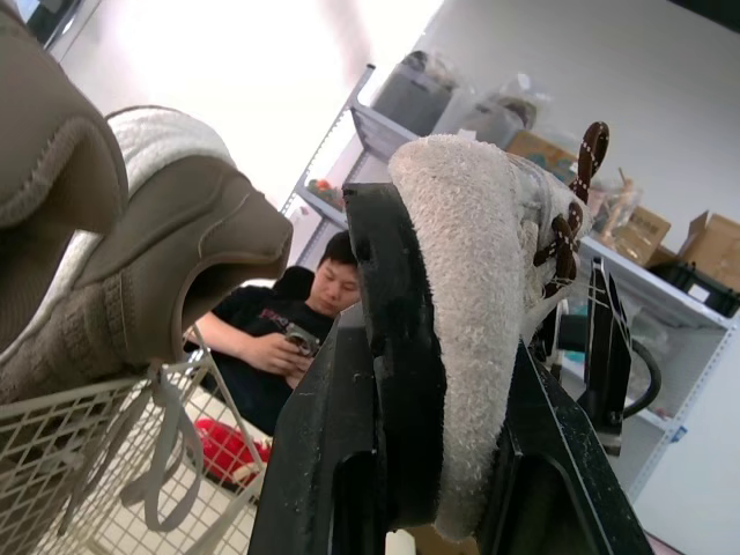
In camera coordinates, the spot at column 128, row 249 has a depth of 20.4 centimeters.
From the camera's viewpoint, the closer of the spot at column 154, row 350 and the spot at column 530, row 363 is the spot at column 530, row 363.
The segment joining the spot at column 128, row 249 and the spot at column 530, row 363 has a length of 19.0 centimeters.
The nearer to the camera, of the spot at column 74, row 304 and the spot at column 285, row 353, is the spot at column 74, row 304.
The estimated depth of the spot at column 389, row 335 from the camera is 6.4 centimeters.
